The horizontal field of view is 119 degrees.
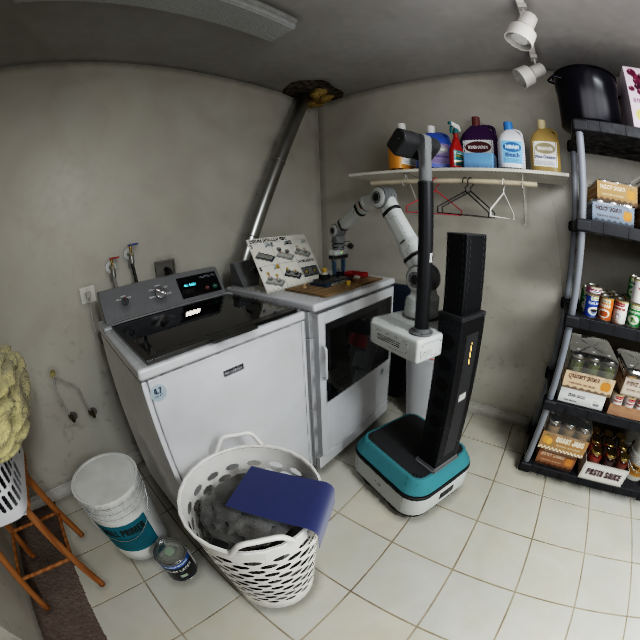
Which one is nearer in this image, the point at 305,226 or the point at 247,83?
the point at 247,83

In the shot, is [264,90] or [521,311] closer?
[521,311]

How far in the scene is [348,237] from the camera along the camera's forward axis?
7.673 ft

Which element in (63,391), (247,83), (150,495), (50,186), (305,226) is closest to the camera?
(50,186)

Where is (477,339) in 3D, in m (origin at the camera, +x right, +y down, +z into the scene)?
(0.591, 0.073, 1.053)

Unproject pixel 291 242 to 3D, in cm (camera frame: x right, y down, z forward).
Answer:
(-16.2, -44.1, 171.5)

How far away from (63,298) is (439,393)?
5.772 ft

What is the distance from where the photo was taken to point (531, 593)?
68.5 centimetres

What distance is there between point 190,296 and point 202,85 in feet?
4.310

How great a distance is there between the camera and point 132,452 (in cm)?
152.6

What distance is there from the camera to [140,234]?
1.401 meters

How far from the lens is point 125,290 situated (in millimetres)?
1205

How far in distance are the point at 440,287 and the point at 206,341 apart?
158.6cm

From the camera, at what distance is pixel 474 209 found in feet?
5.443

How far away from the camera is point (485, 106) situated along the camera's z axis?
137.9 cm

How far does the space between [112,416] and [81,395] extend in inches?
10.55

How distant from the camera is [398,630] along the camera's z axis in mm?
692

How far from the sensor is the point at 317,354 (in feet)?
4.498

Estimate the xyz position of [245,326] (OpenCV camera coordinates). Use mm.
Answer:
(-255, 22, 1035)

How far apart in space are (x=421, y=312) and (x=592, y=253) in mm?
1264

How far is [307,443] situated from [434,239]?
4.838 ft

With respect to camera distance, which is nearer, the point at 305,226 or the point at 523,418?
the point at 523,418

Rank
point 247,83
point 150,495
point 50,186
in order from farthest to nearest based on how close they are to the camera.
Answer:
point 247,83
point 150,495
point 50,186
